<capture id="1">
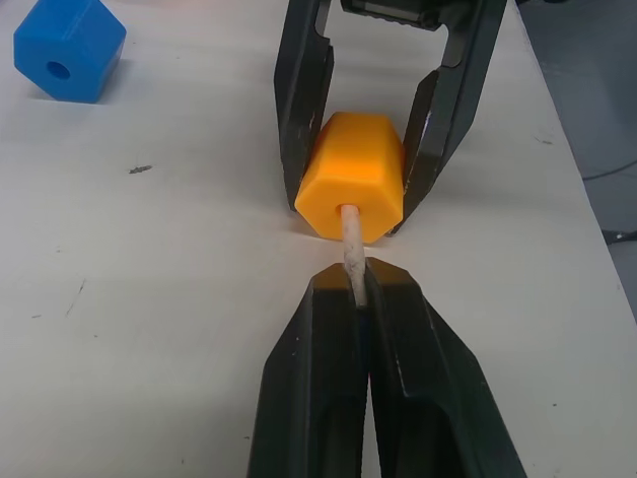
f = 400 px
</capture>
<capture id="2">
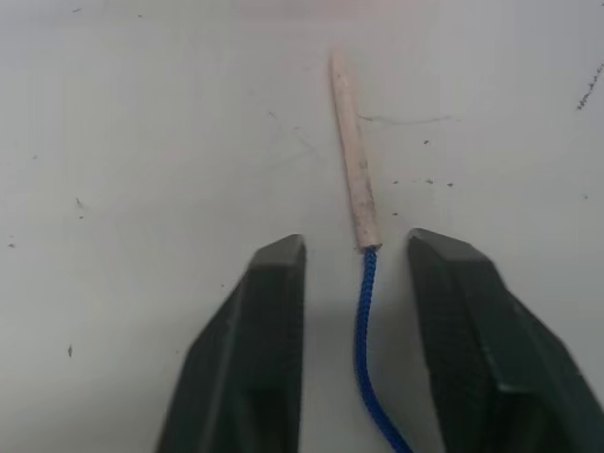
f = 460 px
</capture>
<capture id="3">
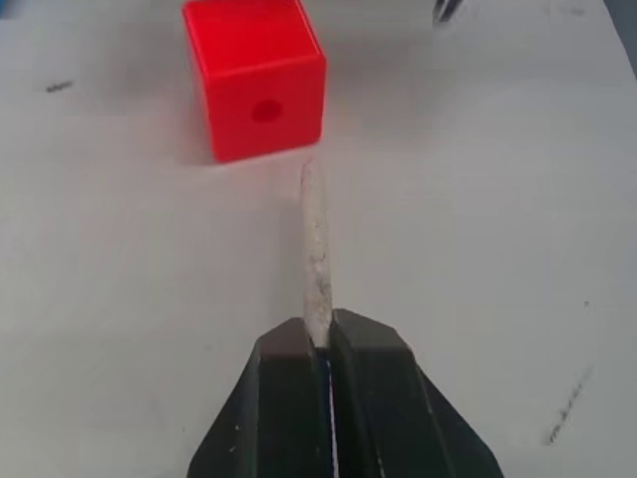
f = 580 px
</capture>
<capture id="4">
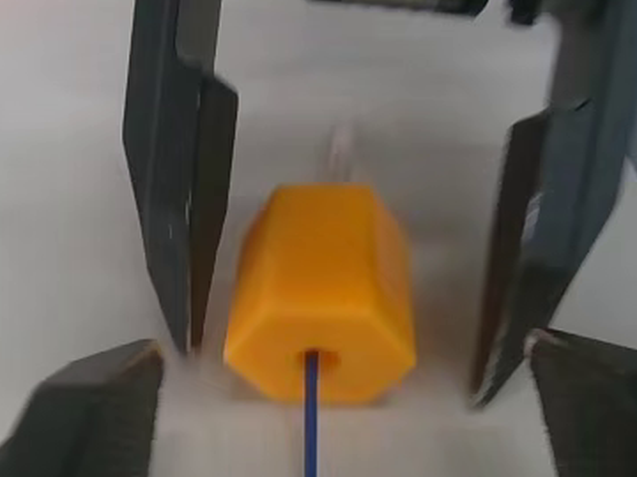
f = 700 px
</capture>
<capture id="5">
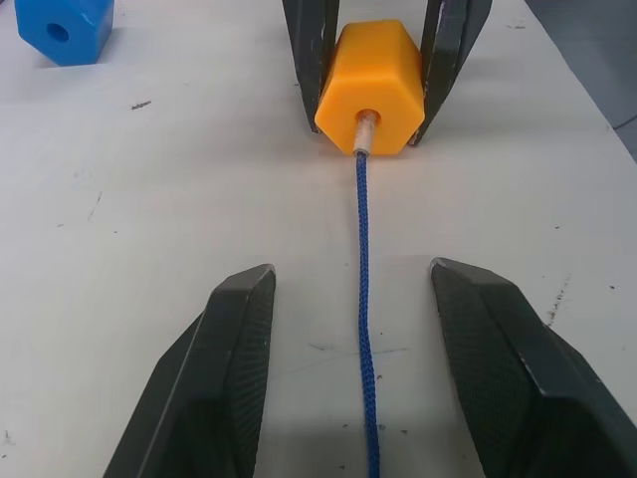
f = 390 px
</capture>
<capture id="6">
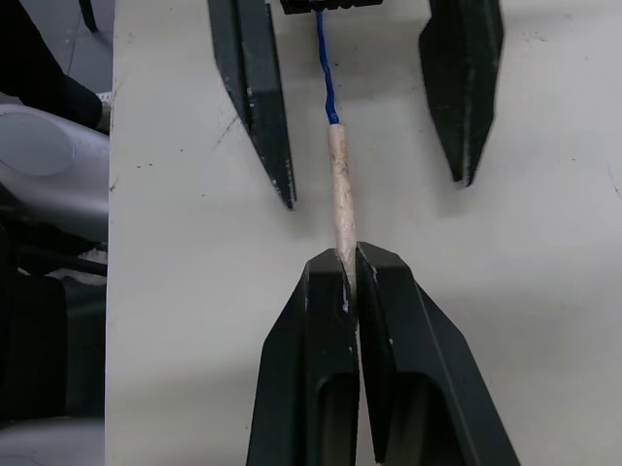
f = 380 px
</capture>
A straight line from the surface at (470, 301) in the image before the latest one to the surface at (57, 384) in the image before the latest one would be ninety-six millimetres long.
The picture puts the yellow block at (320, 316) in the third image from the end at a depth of one hundred six millimetres.
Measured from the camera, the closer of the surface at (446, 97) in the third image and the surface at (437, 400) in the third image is the surface at (437, 400) in the third image.
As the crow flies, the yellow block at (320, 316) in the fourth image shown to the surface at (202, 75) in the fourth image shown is forty-six millimetres.
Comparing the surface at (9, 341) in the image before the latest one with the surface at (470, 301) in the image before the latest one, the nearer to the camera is the surface at (470, 301) in the image before the latest one.
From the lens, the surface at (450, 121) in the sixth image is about one hundred twelve millimetres away.
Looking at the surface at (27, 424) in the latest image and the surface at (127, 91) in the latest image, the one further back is the surface at (27, 424) in the latest image.
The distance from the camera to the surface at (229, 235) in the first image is one hundred twenty-nine millimetres.
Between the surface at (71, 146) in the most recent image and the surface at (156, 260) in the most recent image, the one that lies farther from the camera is the surface at (71, 146) in the most recent image.
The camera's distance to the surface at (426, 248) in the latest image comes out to one hundred nineteen millimetres.
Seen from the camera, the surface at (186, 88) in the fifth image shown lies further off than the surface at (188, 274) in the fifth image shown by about forty-nine millimetres.
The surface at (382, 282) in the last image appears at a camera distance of seventy-five millimetres.
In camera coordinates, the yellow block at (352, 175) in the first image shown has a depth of one hundred seven millimetres.
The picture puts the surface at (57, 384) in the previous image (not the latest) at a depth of ninety-two millimetres.
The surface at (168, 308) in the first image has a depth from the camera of one hundred fifteen millimetres.
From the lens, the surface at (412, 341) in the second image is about ninety-five millimetres away.
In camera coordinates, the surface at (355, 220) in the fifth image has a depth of one hundred twelve millimetres.
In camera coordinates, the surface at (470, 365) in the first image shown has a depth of sixty-five millimetres.
